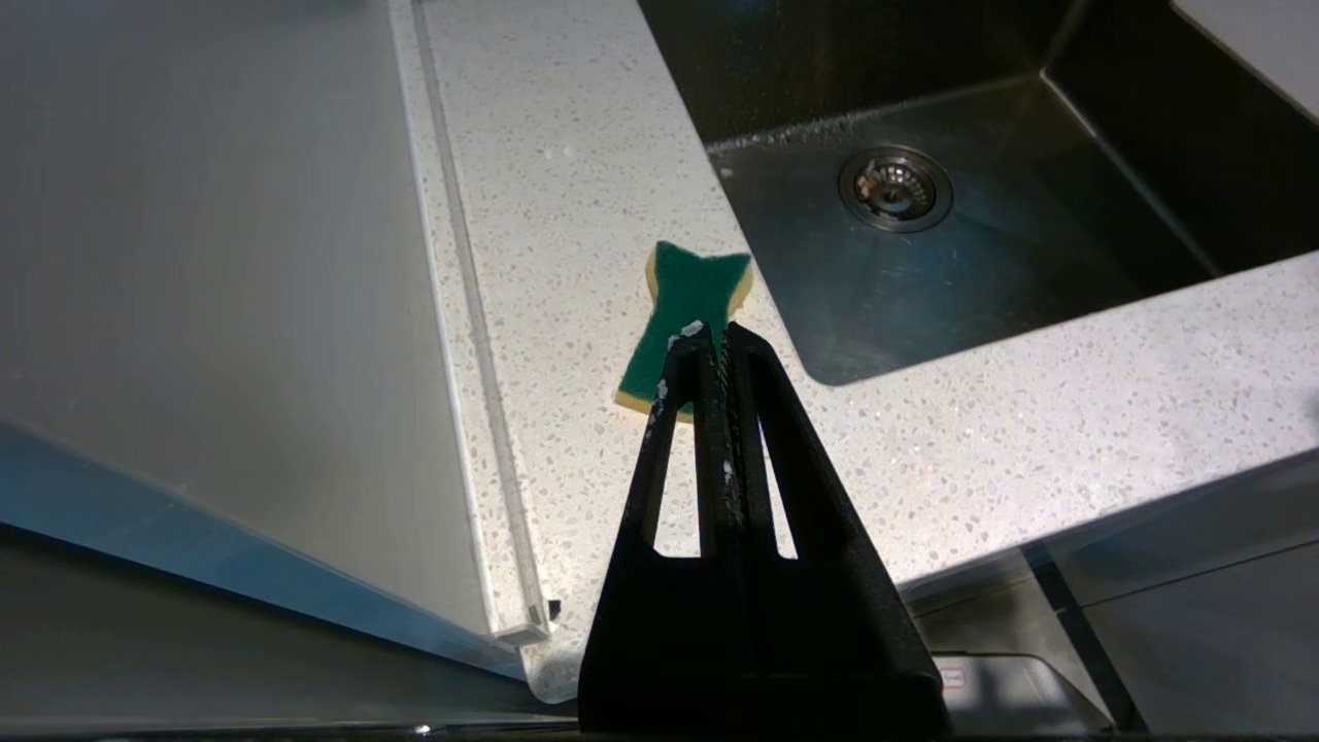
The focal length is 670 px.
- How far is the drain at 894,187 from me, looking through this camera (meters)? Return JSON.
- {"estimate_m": 0.708}
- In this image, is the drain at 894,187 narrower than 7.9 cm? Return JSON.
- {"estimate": false}
